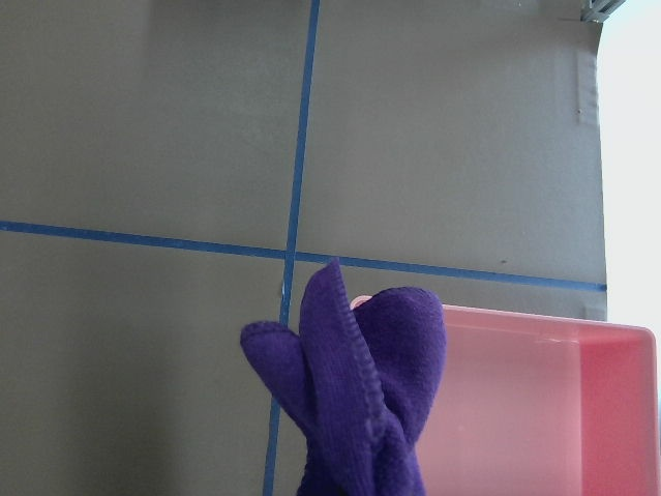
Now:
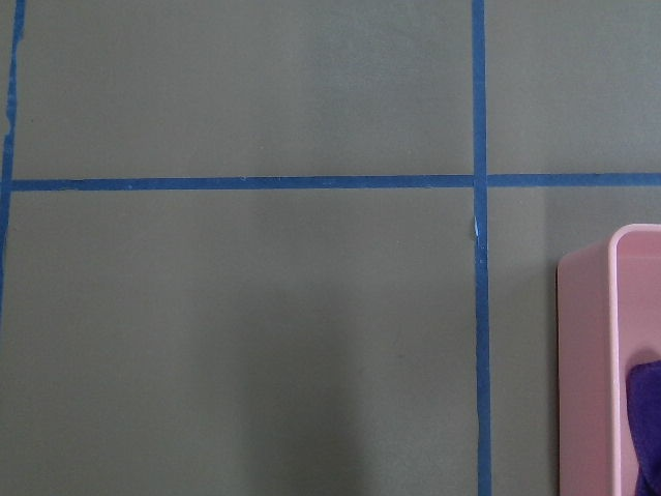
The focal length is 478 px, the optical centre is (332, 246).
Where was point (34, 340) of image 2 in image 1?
out of view
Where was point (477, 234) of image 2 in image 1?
[283, 293]
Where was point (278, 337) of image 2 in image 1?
[118, 362]
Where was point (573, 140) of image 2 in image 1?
[355, 234]
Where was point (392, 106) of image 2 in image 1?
[233, 193]
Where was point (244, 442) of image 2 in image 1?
[76, 449]
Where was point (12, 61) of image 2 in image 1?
out of view
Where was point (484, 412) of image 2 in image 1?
[274, 426]
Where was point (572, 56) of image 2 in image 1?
[360, 178]
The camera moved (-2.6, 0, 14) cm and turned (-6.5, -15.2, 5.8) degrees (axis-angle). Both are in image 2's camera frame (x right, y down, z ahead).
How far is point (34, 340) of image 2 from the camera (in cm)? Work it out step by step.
Match in image 1: out of view, so can't triangulate
Depth by eye ≈ 40.1 cm
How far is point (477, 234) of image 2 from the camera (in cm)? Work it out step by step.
Match in image 1: (283, 293)
Lens distortion: small
Without the rotation = (283, 293) rotated by (6.5, 15.2, -5.8) degrees = (413, 237)
Parallax in x = 413 - 477 = -64 px
Pixels from centre = 413 - 332 = 81 px
Depth = (focal length * move right - pixels from centre * move ahead) / parallax = (478 * (-2.6) - 81 * 14) / (-64) = (-1242.8 - 1134) / (-64) = -2376.8 / (-64) = 37.1 cm
